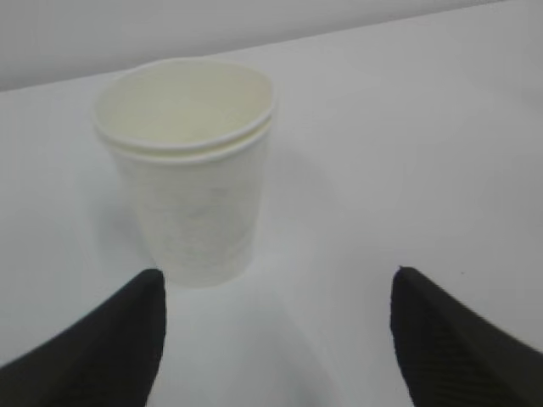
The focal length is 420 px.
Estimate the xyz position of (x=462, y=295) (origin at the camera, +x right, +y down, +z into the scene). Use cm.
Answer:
(8.8, 4.9, 19.5)

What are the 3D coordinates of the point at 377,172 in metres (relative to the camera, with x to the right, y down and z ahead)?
(0.068, -0.011, 0.267)

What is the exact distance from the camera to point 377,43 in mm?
445

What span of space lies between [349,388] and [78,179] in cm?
19.3

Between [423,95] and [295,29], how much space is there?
18.0 centimetres

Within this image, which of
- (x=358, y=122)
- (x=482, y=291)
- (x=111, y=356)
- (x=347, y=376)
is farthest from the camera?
(x=358, y=122)

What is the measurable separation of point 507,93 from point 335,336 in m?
0.29

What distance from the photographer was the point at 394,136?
0.30 metres

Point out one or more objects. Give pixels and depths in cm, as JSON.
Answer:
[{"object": "paper cup", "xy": [188, 165], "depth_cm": 14.6}]

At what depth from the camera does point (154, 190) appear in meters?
0.15

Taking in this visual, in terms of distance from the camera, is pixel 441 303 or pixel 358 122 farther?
pixel 358 122

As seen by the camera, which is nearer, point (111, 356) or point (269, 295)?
point (111, 356)

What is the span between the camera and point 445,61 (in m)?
0.41

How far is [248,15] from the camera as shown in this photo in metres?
0.43

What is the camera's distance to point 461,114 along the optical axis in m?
0.33

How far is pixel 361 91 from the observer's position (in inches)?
14.03

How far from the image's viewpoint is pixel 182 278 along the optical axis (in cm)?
19.3
